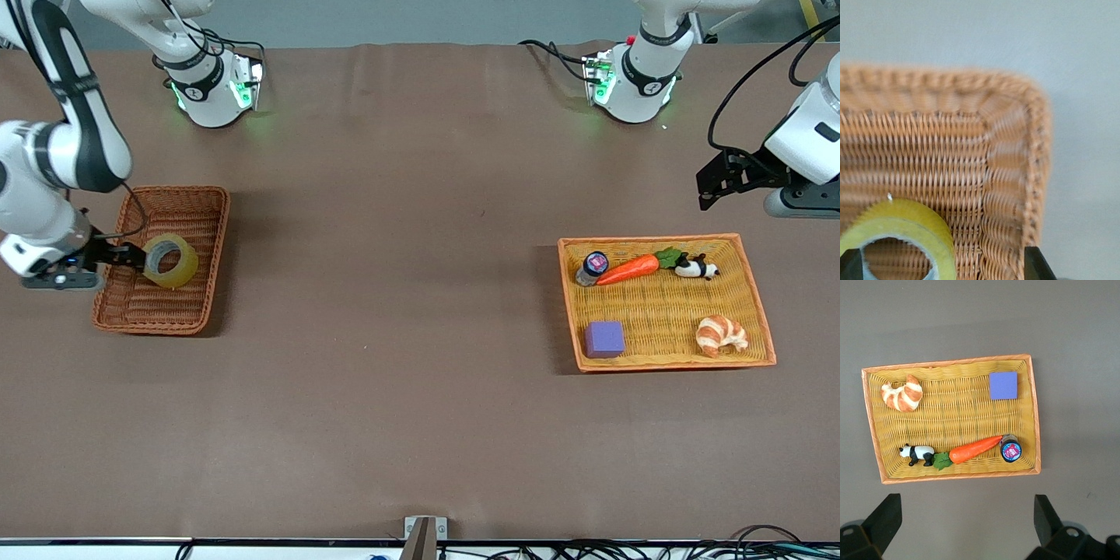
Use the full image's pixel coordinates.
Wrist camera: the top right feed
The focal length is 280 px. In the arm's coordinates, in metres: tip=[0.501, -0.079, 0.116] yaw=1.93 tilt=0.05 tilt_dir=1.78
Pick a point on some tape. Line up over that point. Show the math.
Tape: pixel (917, 226)
Where the gripper would land: (943, 201)
Gap right in the image ~ -0.021 m
Gap up in the image ~ -0.005 m
Image right, in the arm's axes = (cos(yaw), sin(yaw)) = (cos(1.93), sin(1.93)) = (-0.352, 0.936)
Image up, in the arm's axes = (-sin(yaw), cos(yaw)) = (-0.936, -0.352)
Move = gap right * image right + gap up * image up = -0.021 * (-0.352, 0.936) + (-0.005) * (-0.936, -0.352) = (0.012, -0.018) m
New position = tip + move = (0.501, -0.079) + (0.012, -0.018) = (0.513, -0.097) m
Distance to move = sqrt(0.012**2 + (-0.018)**2) = 0.022 m
Lined up before moving (within 0.02 m)? 0.022 >= 0.02, so no
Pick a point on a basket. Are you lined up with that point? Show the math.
Basket: pixel (1034, 130)
Where the gripper would land: (943, 201)
Gap right in the image ~ 0.067 m
Gap up in the image ~ 0.070 m
Image right, in the arm's axes = (cos(yaw), sin(yaw)) = (cos(1.93), sin(1.93)) = (-0.352, 0.936)
Image up, in the arm's axes = (-sin(yaw), cos(yaw)) = (-0.936, -0.352)
Move = gap right * image right + gap up * image up = 0.067 * (-0.352, 0.936) + 0.070 * (-0.936, -0.352) = (-0.089, 0.038) m
New position = tip + move = (0.501, -0.079) + (-0.089, 0.038) = (0.412, -0.041) m
Distance to move = sqrt((-0.089)**2 + 0.038**2) = 0.097 m
Lined up (within 0.02 m)? 0.097 >= 0.02, so no
